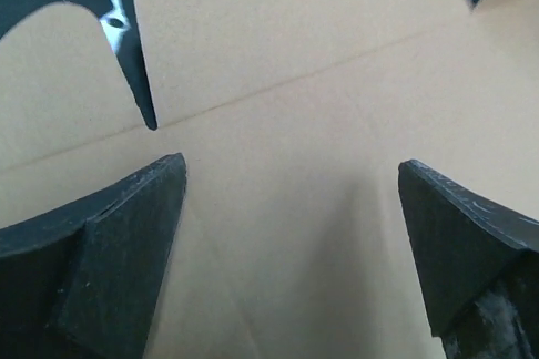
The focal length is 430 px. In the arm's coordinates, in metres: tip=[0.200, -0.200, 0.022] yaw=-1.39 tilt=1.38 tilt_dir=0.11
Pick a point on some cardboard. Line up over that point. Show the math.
Cardboard: pixel (315, 64)
Spot straight below the gripper: (272, 187)
Gap right in the picture ≈ 0.017 m
Gap up in the picture ≈ 0.058 m
Picture right, in the arm's axes = (cos(yaw), sin(yaw)) = (cos(-1.39), sin(-1.39)) = (0.180, -0.984)
Picture up, in the arm's axes = (-sin(yaw), cos(yaw)) = (0.984, 0.180)
Move = gap right · picture right + gap up · picture up = 0.017 · (0.180, -0.984) + 0.058 · (0.984, 0.180) = (0.060, -0.006) m
Goal = tip + move = (0.200, -0.200) + (0.060, -0.006) = (0.260, -0.206) m
Distance to move = √(0.060² + (-0.006)²) = 0.060 m
Lined up before moving (within 0.02 m)? 0.060 ≥ 0.02, so no
